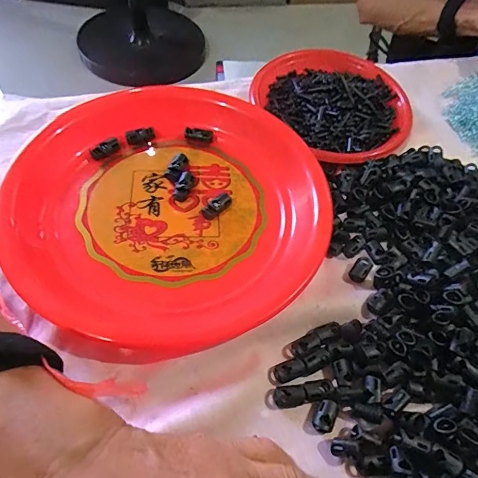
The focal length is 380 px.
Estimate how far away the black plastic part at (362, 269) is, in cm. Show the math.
Edges: (369, 258), (352, 282)
Actual size ≈ 2.4 cm
Size in pixels = √((369 - 352)² + (282 - 258)²) = 29 px
Depth = focal length × actual size / size in pixels = 380 × 2.4 / 29 = 31.4 cm
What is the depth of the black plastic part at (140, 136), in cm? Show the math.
Edges: (126, 141), (155, 134)
Actual size ≈ 2.8 cm
Size in pixels = √((155 - 126)² + (141 - 134)²) = 30 px
Depth = focal length × actual size / size in pixels = 380 × 2.8 / 30 = 35.5 cm
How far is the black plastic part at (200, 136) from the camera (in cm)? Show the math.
Edges: (183, 133), (213, 137)
Actual size ≈ 2.9 cm
Size in pixels = √((213 - 183)² + (137 - 133)²) = 30 px
Depth = focal length × actual size / size in pixels = 380 × 2.9 / 30 = 36.7 cm
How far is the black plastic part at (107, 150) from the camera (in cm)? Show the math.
Edges: (90, 155), (119, 143)
Actual size ≈ 2.9 cm
Size in pixels = √((119 - 90)² + (155 - 143)²) = 31 px
Depth = focal length × actual size / size in pixels = 380 × 2.9 / 31 = 35.5 cm
